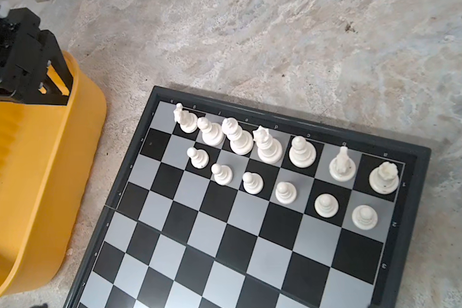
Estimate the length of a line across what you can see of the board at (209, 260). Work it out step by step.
Physical size ≈ 25.1 cm
Opposite edges: (94, 233), (394, 304)
Size in pixels = √((394 − 94)² + (304 − 233)²) = 308 px
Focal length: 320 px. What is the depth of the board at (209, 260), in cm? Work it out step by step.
Distance from the camera = focal length × physical size ÷ size in pixels = 320 × 25.1 ÷ 308 = 26.1 cm
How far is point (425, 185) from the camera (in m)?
0.237
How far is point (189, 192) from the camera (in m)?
0.286
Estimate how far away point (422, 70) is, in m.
0.262
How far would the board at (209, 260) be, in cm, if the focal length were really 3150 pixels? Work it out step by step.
Distance from the camera = focal length × physical size ÷ size in pixels = 3150 × 25.1 ÷ 308 = 256.7 cm
